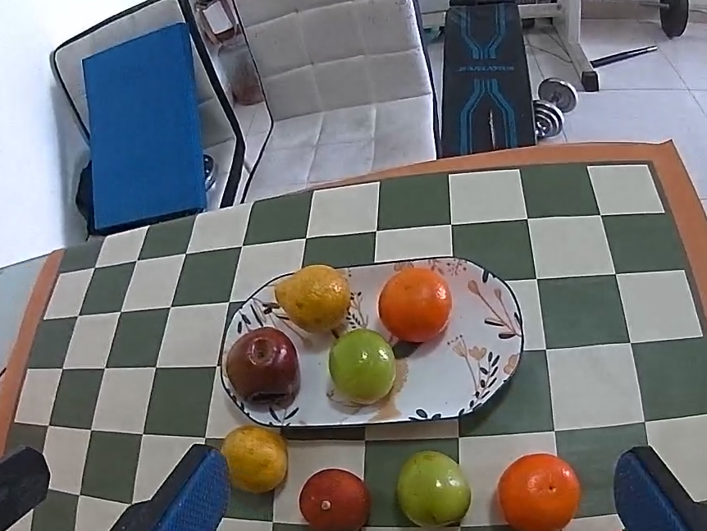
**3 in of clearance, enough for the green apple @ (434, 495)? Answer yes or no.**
yes

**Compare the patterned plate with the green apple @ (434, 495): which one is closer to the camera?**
green apple

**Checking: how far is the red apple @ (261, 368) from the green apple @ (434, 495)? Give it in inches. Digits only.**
6.9

